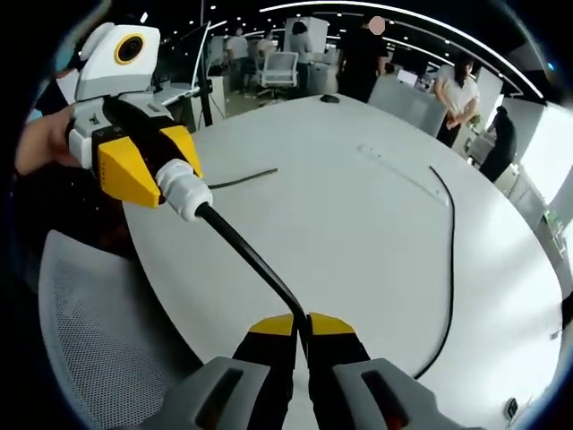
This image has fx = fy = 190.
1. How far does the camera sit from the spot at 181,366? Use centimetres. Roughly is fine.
Roughly 16 cm.
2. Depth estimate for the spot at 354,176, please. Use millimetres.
Around 410 mm.
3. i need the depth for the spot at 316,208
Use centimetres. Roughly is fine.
Maybe 34 cm.
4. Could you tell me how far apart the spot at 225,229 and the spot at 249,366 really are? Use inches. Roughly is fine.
2 in
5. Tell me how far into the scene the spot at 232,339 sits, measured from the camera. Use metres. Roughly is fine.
It's 0.19 m away.
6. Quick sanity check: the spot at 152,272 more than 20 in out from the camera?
no
